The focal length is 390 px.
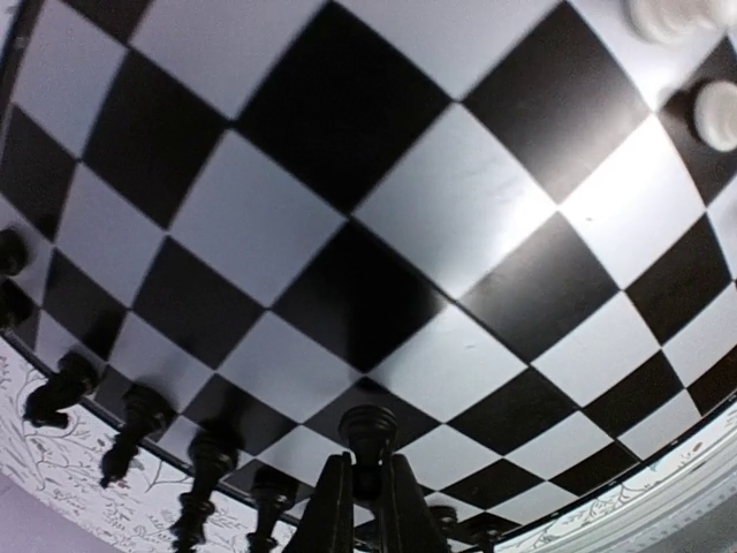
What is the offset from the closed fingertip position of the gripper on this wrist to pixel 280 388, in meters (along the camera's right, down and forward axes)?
(-0.025, -0.018, 0.016)

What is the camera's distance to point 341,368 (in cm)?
10.3

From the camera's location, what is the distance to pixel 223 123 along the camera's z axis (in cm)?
7.4

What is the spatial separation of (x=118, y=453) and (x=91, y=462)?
0.154m

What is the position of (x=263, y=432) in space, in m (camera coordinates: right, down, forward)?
(-0.034, 0.054, 0.121)

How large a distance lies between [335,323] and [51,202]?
3.45 inches

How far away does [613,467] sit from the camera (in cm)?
12.7

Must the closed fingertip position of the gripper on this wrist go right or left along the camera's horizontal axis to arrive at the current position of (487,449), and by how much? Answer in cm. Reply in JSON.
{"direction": "right", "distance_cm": 4.1}

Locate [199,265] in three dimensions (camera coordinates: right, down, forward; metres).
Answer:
(-0.041, -0.001, 0.091)

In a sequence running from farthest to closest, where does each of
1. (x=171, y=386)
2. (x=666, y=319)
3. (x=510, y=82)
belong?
(x=171, y=386) > (x=666, y=319) > (x=510, y=82)

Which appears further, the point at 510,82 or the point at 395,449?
the point at 395,449

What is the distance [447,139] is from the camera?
7.2 cm

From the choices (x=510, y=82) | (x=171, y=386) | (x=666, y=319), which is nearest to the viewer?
(x=510, y=82)

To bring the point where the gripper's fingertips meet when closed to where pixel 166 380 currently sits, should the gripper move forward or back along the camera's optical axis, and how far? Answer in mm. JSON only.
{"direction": "forward", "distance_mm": 20}

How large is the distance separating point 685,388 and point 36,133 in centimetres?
21.8

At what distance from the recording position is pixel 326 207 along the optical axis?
0.081m

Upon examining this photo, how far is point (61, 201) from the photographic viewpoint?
8.4 cm

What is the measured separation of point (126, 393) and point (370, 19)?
0.134 meters

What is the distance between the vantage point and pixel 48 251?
9.3 cm

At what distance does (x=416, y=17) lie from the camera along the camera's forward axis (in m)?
0.061

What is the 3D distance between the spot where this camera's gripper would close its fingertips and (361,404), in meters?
0.021

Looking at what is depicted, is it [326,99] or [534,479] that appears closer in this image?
[326,99]

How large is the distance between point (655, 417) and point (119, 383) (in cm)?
19.6

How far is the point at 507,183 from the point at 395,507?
0.226ft

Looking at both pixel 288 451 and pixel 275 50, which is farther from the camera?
pixel 288 451

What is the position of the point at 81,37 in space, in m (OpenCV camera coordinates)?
(-0.066, -0.054, 0.063)

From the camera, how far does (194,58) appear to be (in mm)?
67
